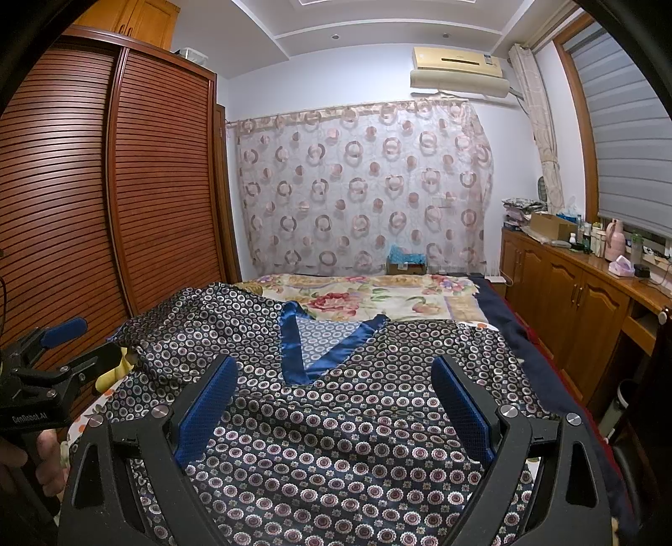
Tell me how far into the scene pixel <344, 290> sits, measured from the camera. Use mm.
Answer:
1505 millimeters.
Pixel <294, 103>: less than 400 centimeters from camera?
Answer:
yes
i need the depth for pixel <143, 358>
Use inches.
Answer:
Around 12.5 inches.
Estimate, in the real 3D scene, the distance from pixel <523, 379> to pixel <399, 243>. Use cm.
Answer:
Somewhere around 208.4 centimeters.
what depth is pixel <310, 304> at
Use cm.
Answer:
136.6 centimeters.
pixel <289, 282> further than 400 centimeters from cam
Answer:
no
